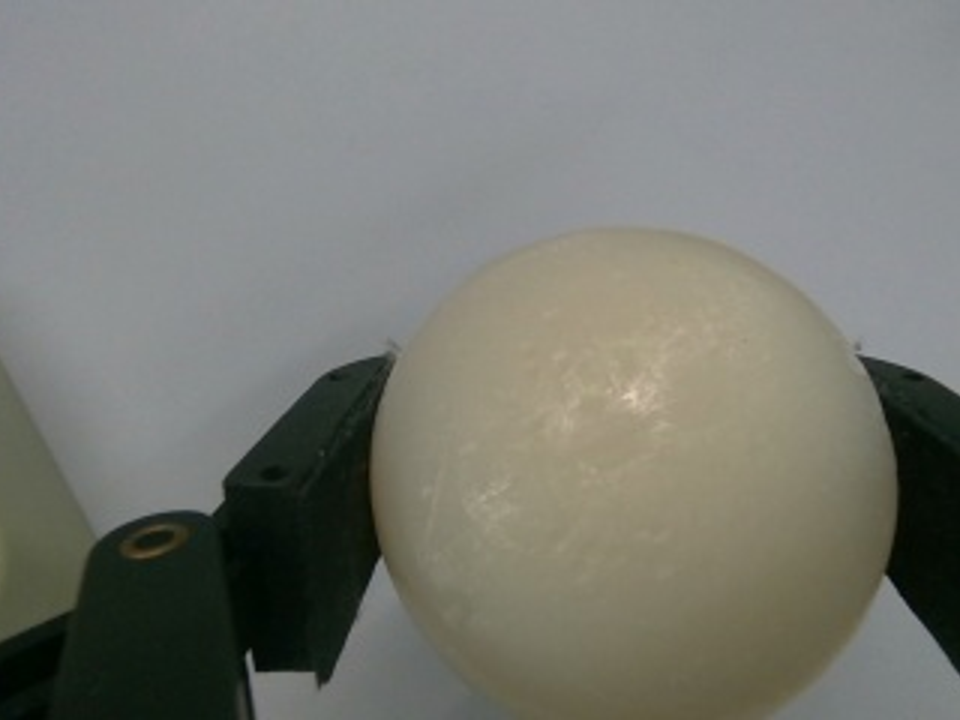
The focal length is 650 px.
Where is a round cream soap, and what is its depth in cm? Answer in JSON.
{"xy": [631, 475], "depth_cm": 6.9}
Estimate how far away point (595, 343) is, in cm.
7.4
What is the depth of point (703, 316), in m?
0.076
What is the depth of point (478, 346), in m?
0.077
